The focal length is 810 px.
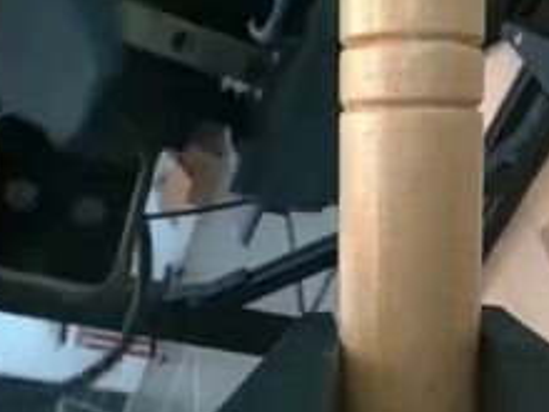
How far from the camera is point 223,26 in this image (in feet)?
0.65

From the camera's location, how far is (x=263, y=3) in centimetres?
20.1

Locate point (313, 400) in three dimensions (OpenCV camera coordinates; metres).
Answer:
(0.004, 0.018, 0.076)

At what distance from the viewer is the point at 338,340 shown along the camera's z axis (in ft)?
0.30

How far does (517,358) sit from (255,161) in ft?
0.37

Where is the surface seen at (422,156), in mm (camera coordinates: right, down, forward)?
(16, -5, 86)

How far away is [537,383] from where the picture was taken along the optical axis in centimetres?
8.0

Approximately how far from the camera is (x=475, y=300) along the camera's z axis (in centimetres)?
9.2

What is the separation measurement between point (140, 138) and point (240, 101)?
2.7 centimetres

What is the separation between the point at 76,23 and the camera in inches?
4.70

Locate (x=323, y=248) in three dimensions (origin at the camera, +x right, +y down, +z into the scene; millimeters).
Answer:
(43, 36, 689)

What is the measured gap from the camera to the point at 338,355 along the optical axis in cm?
8.9

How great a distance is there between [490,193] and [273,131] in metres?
0.52

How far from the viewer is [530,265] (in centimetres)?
64.3

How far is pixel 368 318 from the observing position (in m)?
0.09
